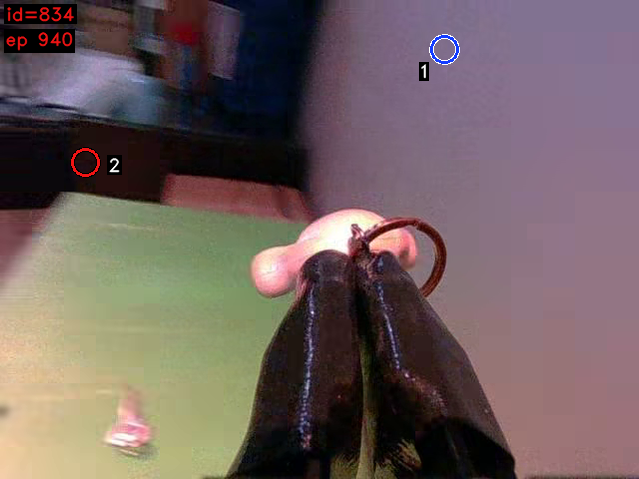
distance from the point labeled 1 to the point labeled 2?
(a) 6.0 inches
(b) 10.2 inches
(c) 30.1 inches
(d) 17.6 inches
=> c
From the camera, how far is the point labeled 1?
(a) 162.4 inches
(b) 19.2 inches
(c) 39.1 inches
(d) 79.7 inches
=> b
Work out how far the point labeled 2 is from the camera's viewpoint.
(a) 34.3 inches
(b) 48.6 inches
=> a
